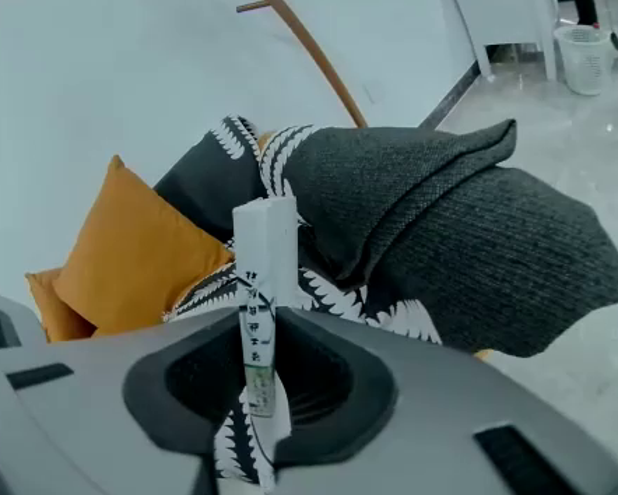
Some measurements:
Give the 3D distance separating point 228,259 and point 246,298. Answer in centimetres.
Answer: I'd say 49.4 cm.
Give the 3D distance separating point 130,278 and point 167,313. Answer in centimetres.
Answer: I'd say 14.9 cm.
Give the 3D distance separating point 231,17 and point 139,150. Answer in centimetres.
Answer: I'd say 50.6 cm.
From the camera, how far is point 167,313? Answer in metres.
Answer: Maybe 0.510 m.
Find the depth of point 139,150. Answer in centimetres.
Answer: Maybe 46.4 cm.
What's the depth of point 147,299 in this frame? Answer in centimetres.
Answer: Its depth is about 45.8 cm.
